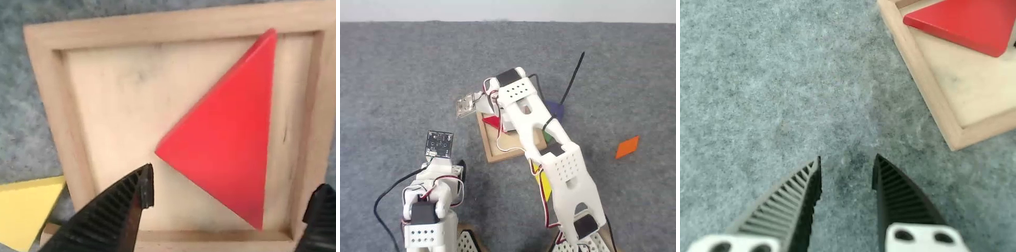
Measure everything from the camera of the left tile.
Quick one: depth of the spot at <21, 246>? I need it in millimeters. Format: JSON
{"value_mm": 182}
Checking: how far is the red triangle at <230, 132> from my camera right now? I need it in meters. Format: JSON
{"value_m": 0.131}
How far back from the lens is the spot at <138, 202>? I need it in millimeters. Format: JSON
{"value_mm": 108}
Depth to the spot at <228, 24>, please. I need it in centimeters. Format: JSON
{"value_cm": 10.8}
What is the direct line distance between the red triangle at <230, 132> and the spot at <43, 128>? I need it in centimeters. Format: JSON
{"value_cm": 9.4}
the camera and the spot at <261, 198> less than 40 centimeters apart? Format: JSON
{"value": true}
